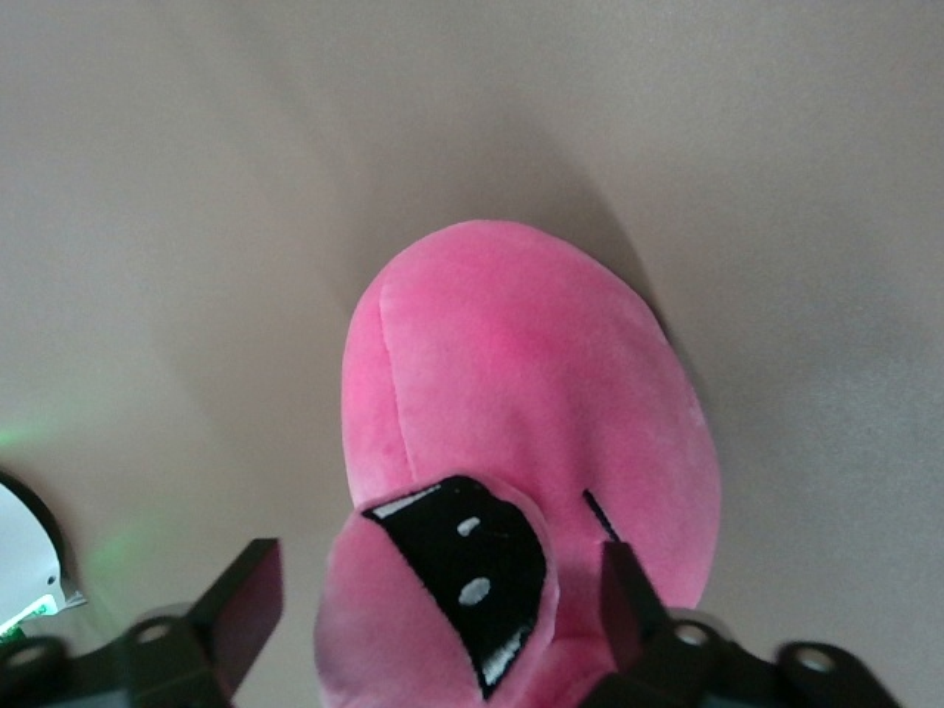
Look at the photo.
Q1. Quick one: lateral offset from the jaws to the pink toy?
(A) 0.023 metres to the right
(B) 0.023 metres to the left
A1. A

Q2. Looking at the wrist feed, should the fingers be moved up or down to point at the pink toy?
(A) up
(B) down
A2. A

Q3. Along the approach vector, what's the offset from the TCP to the pink toy (metres)?
A3. 0.008 metres

